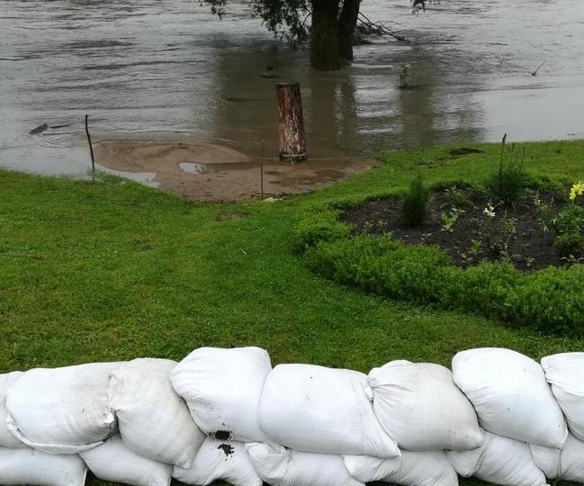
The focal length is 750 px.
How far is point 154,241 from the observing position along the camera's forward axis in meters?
7.45

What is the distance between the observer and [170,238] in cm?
752

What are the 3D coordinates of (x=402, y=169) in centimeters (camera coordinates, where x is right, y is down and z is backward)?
(165, -109, -1109)

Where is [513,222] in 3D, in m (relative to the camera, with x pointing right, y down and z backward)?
(1.90, -0.17, -6.42)

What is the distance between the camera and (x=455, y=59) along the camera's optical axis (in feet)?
84.2

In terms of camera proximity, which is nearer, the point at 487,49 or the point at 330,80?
the point at 330,80

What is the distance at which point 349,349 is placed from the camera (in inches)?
191

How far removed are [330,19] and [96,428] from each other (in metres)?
20.7

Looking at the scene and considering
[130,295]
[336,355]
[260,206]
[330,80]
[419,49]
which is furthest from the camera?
[419,49]

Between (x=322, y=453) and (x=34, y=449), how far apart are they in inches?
55.3

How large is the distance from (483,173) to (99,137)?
816 centimetres

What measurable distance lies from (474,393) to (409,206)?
10.8ft

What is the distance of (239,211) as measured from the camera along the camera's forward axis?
29.2ft

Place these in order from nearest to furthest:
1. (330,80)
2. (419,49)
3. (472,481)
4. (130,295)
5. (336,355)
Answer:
(472,481) → (336,355) → (130,295) → (330,80) → (419,49)

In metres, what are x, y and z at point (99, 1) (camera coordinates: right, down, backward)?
(-12.05, -15.12, -46.54)

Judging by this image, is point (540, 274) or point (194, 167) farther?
point (194, 167)

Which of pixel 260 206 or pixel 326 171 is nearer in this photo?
pixel 260 206

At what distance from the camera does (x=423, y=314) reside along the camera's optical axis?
540cm

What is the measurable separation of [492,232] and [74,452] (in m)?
4.18

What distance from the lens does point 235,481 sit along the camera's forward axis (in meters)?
3.63

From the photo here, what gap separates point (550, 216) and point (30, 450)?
15.7 ft

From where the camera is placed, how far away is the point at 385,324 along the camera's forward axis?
5.23 metres

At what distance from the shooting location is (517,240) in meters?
6.37
